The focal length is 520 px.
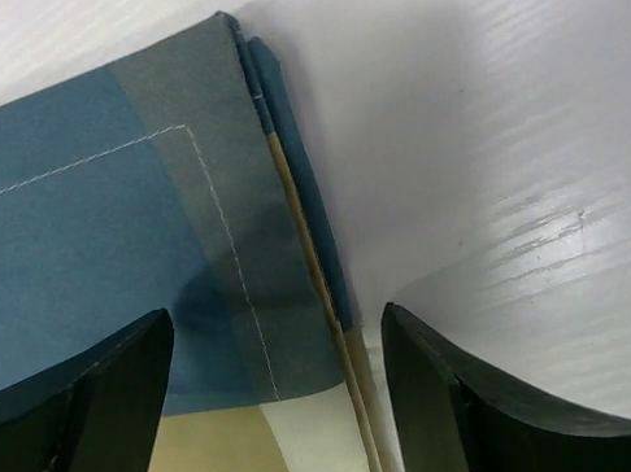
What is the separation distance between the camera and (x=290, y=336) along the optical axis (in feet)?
0.52

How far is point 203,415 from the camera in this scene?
17.4 centimetres

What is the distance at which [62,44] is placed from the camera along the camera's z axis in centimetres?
15.3

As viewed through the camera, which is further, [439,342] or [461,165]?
[461,165]

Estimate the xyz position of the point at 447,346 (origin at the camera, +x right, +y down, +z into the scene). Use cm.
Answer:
(2.8, 2.4, 11.0)

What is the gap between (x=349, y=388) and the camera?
16.0 cm

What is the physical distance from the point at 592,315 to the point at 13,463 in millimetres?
147

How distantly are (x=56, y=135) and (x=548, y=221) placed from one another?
0.464 feet

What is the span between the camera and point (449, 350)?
4.19 inches

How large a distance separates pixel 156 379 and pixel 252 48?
0.09 m

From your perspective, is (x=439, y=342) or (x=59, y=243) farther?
(x=59, y=243)

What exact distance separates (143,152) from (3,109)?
4.4 cm

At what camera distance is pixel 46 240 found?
157 mm

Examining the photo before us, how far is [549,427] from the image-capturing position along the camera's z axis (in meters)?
0.06

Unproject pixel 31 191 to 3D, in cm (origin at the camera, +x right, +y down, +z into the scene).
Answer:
(-8.6, -1.4, 15.2)

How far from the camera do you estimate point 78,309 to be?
0.16 m

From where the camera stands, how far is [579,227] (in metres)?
0.14

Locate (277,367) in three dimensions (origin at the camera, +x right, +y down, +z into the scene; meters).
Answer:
(-0.012, 0.042, 0.161)

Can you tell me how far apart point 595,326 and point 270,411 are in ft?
0.34

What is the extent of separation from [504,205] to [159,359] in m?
0.10
